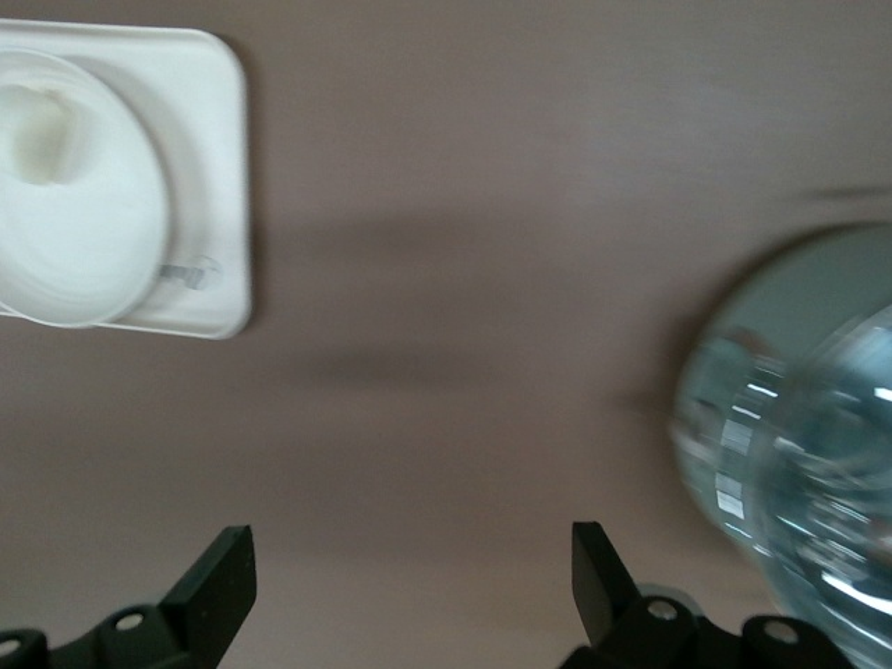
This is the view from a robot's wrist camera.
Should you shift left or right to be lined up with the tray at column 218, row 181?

left

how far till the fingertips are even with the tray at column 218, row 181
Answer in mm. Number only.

255

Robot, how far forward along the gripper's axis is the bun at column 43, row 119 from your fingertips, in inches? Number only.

10.6

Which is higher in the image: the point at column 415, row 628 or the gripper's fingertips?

the gripper's fingertips

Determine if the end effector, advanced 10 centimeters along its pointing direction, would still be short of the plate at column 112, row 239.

yes

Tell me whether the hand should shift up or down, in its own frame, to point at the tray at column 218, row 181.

up

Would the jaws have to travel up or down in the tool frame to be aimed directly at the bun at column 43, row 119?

up

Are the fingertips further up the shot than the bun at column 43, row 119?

no

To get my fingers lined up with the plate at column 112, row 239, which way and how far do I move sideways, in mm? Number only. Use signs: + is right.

-253

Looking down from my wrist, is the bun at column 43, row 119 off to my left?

yes

